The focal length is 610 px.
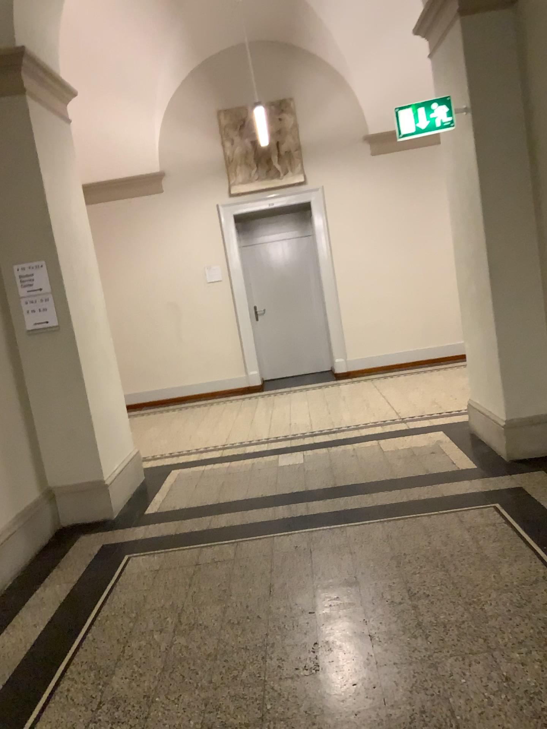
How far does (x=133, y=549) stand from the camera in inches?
133

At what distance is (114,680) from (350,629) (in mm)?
909

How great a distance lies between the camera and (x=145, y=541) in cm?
348

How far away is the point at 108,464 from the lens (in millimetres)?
4258

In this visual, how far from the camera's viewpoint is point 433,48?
173 inches

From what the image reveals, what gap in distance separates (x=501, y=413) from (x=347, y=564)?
1592 millimetres

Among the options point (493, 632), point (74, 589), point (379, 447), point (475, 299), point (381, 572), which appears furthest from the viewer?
point (379, 447)

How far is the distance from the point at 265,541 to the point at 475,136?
2.77 metres

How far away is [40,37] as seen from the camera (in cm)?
404

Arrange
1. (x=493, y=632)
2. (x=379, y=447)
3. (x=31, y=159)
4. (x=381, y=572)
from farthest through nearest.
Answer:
(x=379, y=447) > (x=31, y=159) > (x=381, y=572) > (x=493, y=632)

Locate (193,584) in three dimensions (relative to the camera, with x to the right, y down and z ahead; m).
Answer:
(-0.37, 1.08, 2.89)

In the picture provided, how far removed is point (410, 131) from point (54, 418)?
3005mm

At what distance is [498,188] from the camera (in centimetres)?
379

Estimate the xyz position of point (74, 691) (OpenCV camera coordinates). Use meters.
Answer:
(-0.73, 1.24, 2.24)

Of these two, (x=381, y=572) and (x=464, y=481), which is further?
(x=464, y=481)

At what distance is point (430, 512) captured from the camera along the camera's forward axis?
3.30 meters

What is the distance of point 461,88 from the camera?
386cm

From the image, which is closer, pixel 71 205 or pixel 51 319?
pixel 51 319

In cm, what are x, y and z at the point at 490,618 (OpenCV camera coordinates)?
(82, 99, 229)

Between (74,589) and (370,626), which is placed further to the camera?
(74,589)

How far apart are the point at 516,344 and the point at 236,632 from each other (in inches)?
97.6

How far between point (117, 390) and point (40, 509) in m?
1.10

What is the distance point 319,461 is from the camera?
4.45m
